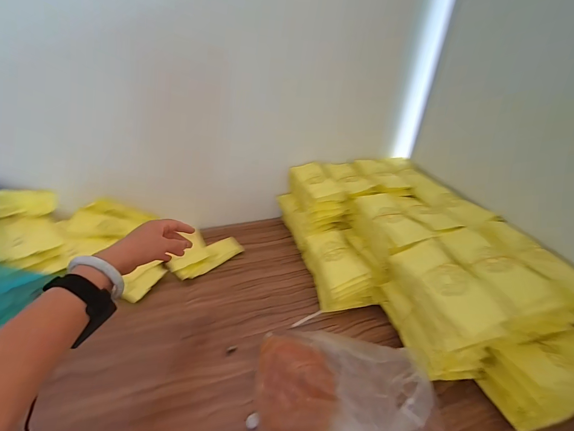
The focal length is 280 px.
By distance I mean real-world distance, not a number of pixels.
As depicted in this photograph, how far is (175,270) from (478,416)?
632mm

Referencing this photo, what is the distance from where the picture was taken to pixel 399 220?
57.6cm

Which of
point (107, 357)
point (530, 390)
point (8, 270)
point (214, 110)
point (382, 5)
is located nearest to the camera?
point (530, 390)

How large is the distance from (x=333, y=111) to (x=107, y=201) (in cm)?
65.6

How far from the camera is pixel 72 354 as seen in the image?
0.435 meters

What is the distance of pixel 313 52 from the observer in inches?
29.21

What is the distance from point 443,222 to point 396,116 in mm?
373

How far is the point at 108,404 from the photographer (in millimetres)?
430

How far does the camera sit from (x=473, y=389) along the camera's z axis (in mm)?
468

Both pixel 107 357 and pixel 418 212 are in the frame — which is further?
pixel 418 212

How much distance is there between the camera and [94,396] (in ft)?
1.395

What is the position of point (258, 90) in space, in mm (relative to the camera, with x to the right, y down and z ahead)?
(-83, -370, 820)

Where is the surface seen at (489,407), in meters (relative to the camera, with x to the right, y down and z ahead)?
(0.321, 0.305, 0.442)

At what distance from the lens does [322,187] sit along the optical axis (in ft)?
2.211

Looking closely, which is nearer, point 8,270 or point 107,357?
point 107,357

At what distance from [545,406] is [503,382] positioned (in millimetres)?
49

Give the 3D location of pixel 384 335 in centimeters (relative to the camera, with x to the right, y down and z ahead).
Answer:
(18.8, 23.0, 53.4)

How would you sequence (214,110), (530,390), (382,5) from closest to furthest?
(530,390) → (382,5) → (214,110)

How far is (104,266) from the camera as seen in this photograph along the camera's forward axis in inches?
14.10

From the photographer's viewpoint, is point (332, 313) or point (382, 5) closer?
point (332, 313)

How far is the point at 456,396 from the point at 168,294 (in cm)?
58.4

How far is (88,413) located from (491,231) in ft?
2.438

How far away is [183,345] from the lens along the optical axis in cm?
52.9
